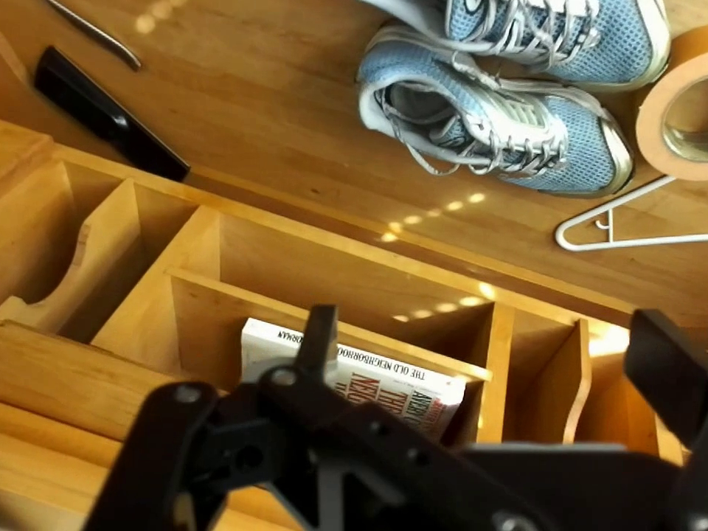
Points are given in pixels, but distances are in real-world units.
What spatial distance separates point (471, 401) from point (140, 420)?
358 millimetres

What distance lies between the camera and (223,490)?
11.4 centimetres

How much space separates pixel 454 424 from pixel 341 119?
32.8 centimetres

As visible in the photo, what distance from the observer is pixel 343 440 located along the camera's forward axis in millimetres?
89

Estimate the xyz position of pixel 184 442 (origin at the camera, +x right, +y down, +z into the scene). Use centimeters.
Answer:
(-2.9, 3.1, 9.5)

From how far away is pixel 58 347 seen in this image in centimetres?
30.4

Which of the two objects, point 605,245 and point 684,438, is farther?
point 605,245

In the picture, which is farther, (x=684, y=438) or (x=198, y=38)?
(x=198, y=38)

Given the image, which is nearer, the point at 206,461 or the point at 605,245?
the point at 206,461

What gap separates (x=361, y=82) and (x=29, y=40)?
41.2 cm

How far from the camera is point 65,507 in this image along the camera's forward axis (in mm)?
279

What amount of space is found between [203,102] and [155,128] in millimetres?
83

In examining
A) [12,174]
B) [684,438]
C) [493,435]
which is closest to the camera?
[684,438]

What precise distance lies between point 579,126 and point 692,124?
111 millimetres

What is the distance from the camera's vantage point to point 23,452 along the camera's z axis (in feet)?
0.923

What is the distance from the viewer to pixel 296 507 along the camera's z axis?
0.357 feet

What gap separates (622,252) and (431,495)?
23.42 inches

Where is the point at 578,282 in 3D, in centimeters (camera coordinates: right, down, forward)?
(26.9, 2.0, 63.6)

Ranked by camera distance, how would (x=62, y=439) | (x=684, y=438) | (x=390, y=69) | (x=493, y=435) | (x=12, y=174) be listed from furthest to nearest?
(x=12, y=174) → (x=390, y=69) → (x=493, y=435) → (x=62, y=439) → (x=684, y=438)

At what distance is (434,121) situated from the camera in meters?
0.480

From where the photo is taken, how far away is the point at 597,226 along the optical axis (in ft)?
1.883

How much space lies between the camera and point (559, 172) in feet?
1.584

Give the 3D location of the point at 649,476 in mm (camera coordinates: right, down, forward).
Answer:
(49, 35, 87)
